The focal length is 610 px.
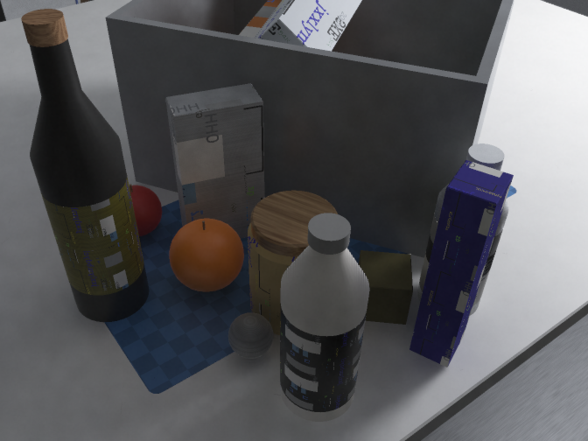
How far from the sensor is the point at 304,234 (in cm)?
53.2

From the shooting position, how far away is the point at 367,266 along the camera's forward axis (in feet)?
1.992

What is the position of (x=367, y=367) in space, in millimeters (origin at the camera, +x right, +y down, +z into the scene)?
(69, 139, 576)

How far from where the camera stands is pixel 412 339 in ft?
1.910

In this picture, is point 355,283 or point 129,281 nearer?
point 355,283

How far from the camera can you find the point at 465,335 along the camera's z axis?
23.96 inches

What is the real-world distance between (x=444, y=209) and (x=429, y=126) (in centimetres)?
13.9

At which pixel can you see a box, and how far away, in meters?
(218,154), 0.624 meters

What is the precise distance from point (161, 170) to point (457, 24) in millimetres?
431

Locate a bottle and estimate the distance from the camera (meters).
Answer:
(322, 323), 0.447 meters

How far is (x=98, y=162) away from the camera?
0.497m

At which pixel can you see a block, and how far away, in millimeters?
(388, 285), 588 millimeters

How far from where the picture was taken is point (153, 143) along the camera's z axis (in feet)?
2.416

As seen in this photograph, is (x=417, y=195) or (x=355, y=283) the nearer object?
(x=355, y=283)

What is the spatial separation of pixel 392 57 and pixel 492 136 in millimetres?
184

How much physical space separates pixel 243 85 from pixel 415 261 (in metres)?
0.270

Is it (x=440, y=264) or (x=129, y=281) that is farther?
(x=129, y=281)

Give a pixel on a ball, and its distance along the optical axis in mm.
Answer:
[250,335], 554 mm

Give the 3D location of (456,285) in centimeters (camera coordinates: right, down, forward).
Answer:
(13.6, 5.5, 51.5)

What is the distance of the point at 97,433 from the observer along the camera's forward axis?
517mm

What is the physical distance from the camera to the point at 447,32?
821 mm
